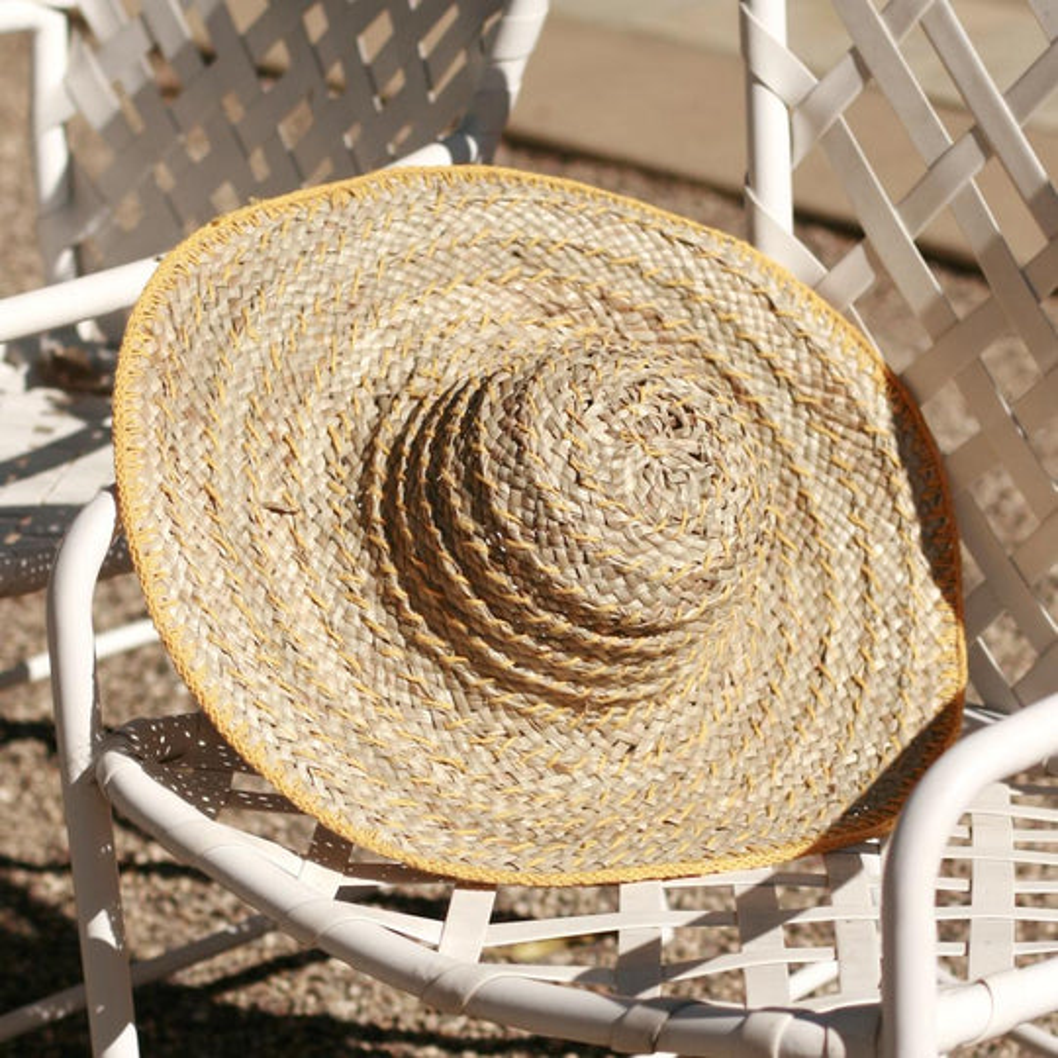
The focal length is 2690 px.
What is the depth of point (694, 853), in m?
1.32
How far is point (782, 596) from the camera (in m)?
1.42
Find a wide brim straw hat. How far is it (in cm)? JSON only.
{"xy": [537, 528], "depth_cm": 131.3}
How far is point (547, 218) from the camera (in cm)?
145.4
